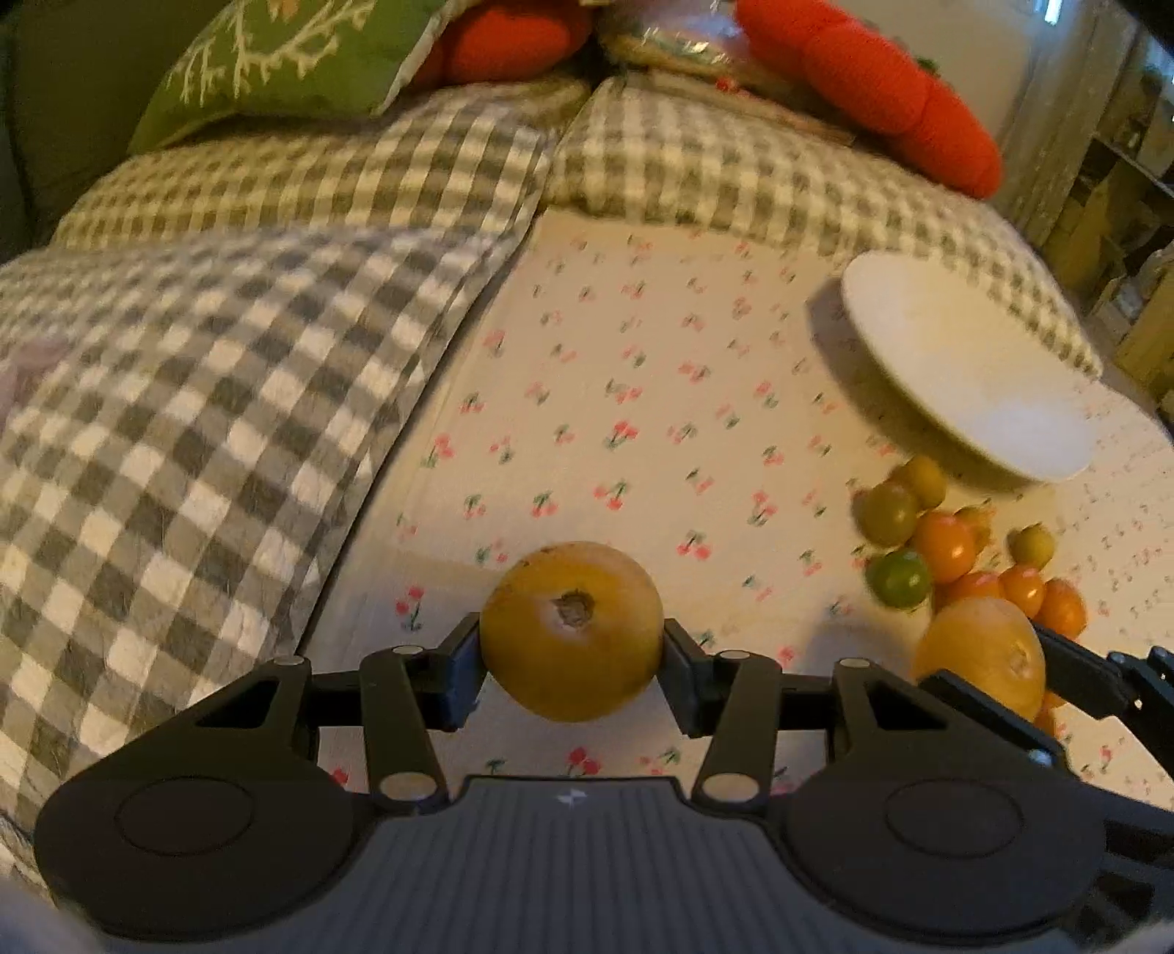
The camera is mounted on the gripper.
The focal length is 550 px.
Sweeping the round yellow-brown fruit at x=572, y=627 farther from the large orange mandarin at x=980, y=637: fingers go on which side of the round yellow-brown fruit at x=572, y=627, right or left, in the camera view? right
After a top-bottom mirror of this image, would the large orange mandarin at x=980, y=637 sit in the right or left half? right
